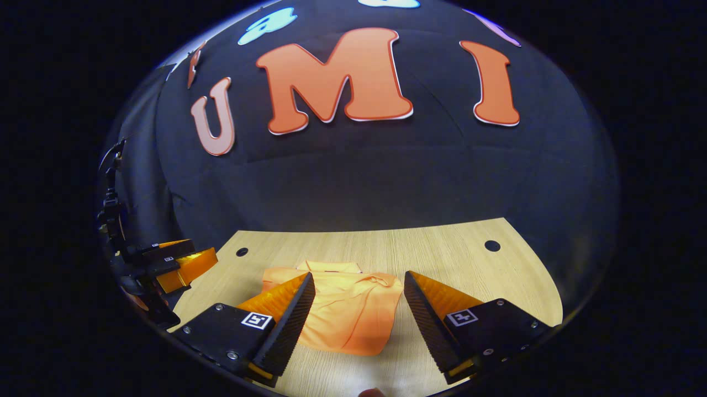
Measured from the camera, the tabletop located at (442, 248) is 40 cm away.
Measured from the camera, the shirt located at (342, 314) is 27 cm away.
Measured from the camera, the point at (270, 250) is 50 cm away.
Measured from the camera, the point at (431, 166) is 39 cm away.
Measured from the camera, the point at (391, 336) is 22 cm away.
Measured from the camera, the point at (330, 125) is 37 cm away.
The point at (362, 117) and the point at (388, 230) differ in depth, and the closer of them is the point at (362, 117).
